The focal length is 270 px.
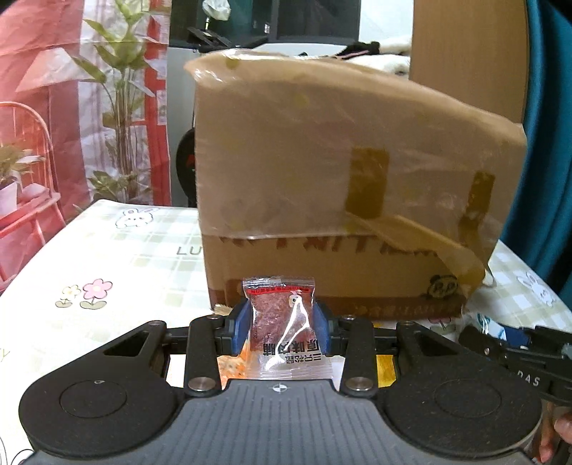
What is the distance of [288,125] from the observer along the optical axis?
15.4cm

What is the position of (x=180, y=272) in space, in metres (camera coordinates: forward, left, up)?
(0.300, 0.116, -0.037)

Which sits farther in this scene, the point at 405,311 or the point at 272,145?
the point at 405,311

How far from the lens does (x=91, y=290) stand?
0.824 feet

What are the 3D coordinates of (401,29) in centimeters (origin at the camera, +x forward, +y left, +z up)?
(78.7, -53.1, 91.4)

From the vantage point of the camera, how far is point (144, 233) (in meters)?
0.369

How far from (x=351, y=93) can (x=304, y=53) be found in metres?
1.151

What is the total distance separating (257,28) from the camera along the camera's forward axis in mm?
1136

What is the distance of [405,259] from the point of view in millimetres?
207

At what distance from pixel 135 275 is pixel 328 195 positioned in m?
0.242

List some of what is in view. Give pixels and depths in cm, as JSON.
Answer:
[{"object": "red top strip", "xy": [273, 290], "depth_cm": 13.9}, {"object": "counter", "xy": [107, 258], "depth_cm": 30.9}]

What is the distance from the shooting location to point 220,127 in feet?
0.512

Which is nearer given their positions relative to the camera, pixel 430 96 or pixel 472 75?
pixel 430 96

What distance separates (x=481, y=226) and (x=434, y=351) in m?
0.176

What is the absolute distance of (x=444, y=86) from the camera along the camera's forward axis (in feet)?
1.484

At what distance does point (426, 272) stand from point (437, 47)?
0.569 meters

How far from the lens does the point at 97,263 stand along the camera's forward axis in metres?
0.296

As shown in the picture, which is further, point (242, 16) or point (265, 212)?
point (242, 16)
